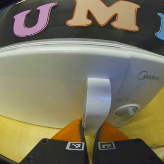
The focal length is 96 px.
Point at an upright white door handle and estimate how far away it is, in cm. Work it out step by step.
Position in the image: (96, 100)
Edge pixels: (84, 105), (110, 108)
Span in the image = sqrt((110 - 84)^2 + (108 - 105)^2) = 26 px
True span: about 2.5 cm
Distance from the camera = focal length * true span / span in the image = 96 * 2.5 / 26 = 9.2 cm
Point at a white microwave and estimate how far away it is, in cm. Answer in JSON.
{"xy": [54, 75], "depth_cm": 9.8}
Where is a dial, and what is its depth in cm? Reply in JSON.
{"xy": [127, 110], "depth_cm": 14.3}
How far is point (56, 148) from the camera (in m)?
0.064
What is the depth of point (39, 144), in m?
0.064
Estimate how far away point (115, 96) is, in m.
0.121
